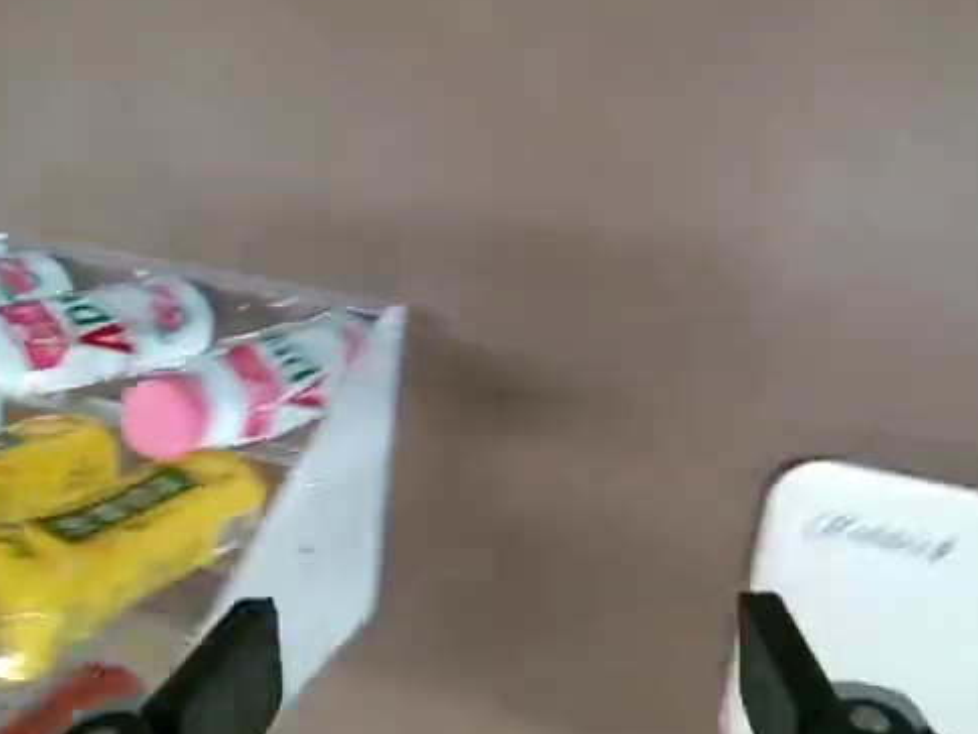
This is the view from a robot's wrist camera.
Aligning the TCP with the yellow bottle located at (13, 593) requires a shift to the left.
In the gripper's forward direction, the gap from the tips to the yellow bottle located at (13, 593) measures 6.0 inches.
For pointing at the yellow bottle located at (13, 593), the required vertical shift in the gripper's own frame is down.
